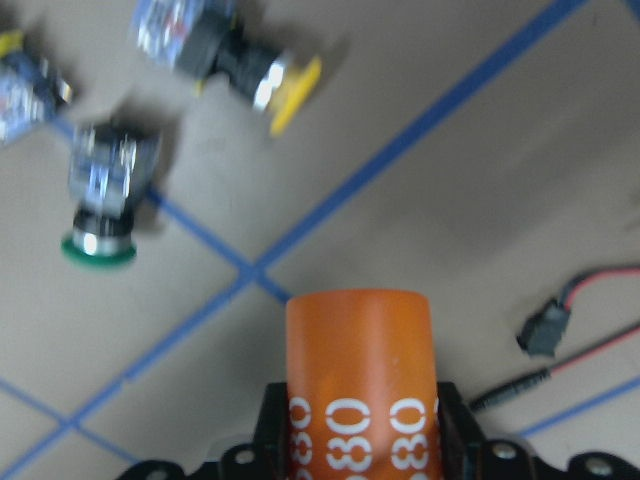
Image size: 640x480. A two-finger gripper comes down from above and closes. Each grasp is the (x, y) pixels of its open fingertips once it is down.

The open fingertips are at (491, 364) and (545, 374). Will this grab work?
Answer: No

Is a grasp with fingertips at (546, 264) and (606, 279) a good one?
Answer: No

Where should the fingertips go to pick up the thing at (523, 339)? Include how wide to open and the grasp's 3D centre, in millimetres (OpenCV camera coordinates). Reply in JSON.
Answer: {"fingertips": [[511, 317], [576, 326]], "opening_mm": 41, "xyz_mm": [137, 50, 288]}

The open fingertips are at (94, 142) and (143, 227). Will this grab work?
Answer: No

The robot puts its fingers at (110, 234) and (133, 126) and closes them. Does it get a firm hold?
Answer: No

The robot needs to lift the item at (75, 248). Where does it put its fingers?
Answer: [[56, 170], [185, 197]]

